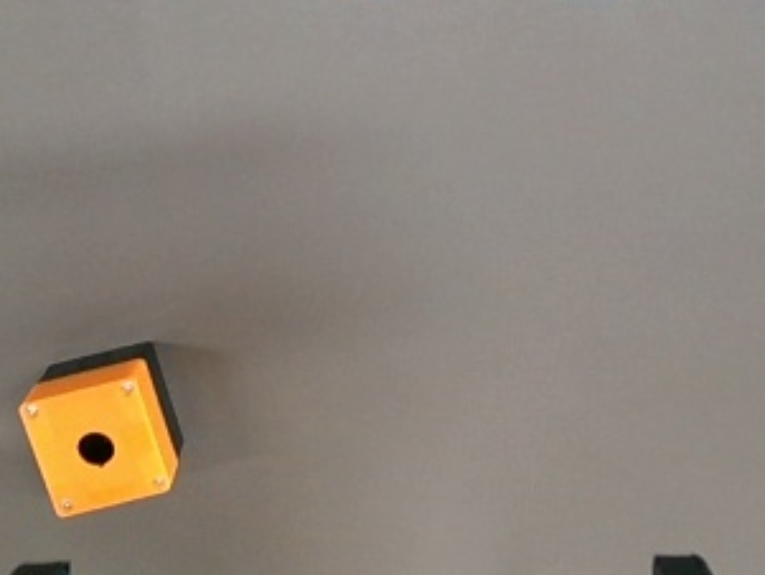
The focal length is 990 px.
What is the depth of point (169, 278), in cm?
63.4
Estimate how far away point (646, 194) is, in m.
0.65
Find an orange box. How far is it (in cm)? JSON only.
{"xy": [97, 418], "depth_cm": 58.7}
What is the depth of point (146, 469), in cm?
59.8
